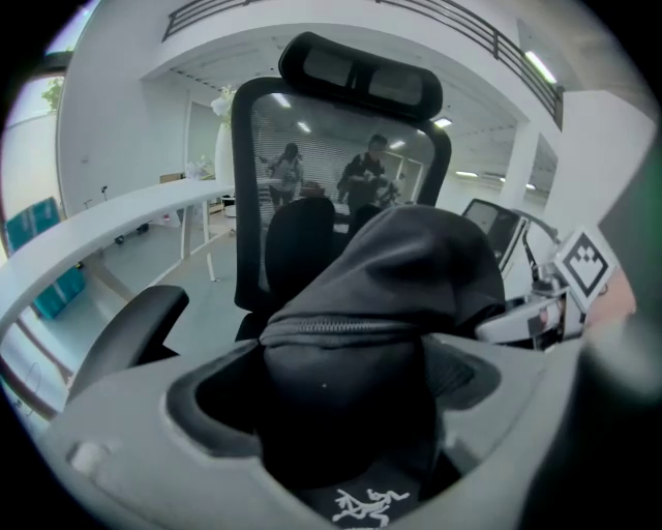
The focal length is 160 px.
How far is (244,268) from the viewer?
12.78 inches

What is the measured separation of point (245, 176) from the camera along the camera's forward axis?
0.822 feet

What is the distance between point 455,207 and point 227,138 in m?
6.789

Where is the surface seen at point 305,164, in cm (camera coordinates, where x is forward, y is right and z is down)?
(28.0, -6.4, -19.8)

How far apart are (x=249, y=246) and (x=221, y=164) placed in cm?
34.9

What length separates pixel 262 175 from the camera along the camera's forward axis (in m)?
0.262

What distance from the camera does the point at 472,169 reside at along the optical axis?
3.945 m

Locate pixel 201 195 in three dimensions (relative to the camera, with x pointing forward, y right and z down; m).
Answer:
(0.265, -0.302, -0.150)

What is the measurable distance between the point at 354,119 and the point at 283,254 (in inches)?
13.25

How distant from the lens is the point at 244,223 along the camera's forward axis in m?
0.278

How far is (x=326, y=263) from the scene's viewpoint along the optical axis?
0.350m

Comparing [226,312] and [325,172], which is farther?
[226,312]

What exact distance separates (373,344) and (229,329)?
3.417 ft

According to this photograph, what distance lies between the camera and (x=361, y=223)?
333 mm

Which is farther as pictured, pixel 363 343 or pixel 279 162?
pixel 279 162

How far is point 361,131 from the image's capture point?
282 mm

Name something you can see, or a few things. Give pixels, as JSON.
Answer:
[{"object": "bag", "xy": [383, 312]}]

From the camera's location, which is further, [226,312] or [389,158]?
[226,312]
